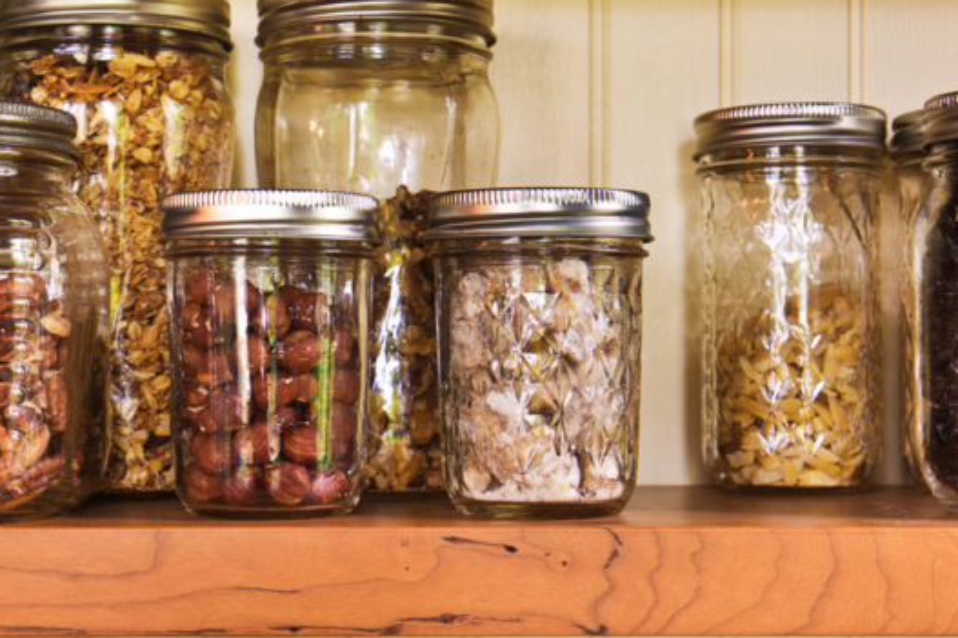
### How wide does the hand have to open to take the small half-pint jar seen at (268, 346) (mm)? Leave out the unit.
56

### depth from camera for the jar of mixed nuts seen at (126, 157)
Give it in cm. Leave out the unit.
71.8

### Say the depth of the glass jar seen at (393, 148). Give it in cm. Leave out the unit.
73.9

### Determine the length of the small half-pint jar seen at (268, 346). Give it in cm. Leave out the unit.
9.8

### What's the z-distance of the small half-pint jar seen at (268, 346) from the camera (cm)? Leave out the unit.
65.6

